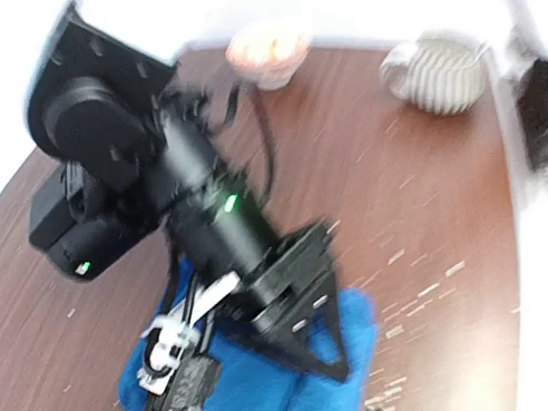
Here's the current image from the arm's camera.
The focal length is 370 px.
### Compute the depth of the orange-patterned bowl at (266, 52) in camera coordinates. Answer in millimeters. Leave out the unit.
478

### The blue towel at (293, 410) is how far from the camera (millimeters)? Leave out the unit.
229

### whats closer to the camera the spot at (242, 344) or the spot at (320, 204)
spot at (242, 344)

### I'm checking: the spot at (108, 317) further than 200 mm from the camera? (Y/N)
Y

